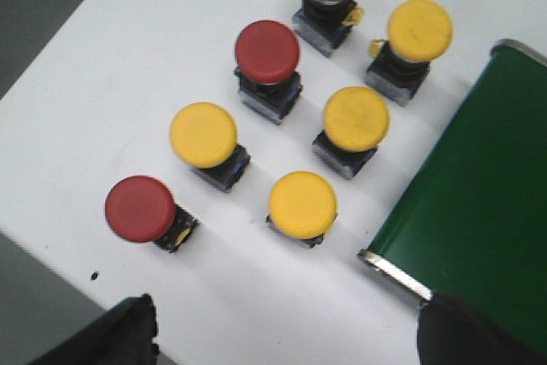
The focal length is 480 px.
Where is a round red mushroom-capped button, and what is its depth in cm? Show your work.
Pixel: (140, 203)
Opposite edges: (116, 185), (163, 232)
Span in the image = √((163 - 116)² + (232 - 185)²) = 66 px
Real span ≈ 3.7 cm
Distance = focal length × real span / span in the image = 480 × 3.7 / 66 = 26.9 cm
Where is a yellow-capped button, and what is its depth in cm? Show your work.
Pixel: (203, 131)
Opposite edges: (170, 135), (236, 135)
Span in the image = 236 - 170 = 66 px
Real span ≈ 3.7 cm
Distance = focal length × real span / span in the image = 480 × 3.7 / 66 = 26.9 cm
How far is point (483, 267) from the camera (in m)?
0.268
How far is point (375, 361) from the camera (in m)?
0.329
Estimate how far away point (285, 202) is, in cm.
26.7
